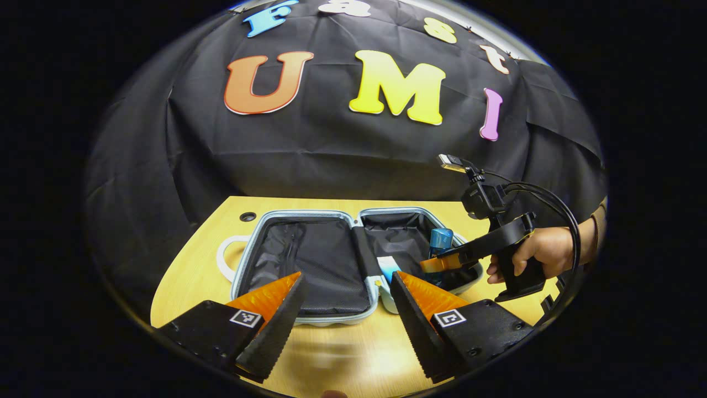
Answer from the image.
- Less than 40 cm between the lens and the spot at (338, 250)? (yes/no)
- Yes
- how about the spot at (385, 149), is it farther than 100 cm from the camera
(yes/no)
- No
- Tell me if the spot at (221, 299) is farther away than the spot at (251, 147). (yes/no)
- No
- I'd like the distance from the camera to the spot at (329, 290). Round it. Reply in plain English.
- The distance between the lens and the spot at (329, 290) is 24 cm.
- Which one is more in the foreground, the spot at (215, 276) or the spot at (248, 219)? Reply in plain English.
- Of the spot at (215, 276) and the spot at (248, 219), the one in front from the camera's view is the spot at (215, 276).
- How far does the spot at (329, 290) sit from the spot at (248, 219)? Round it. Reply in plain English.
- Between the spot at (248, 219) and the spot at (329, 290), the distance is 34 cm.
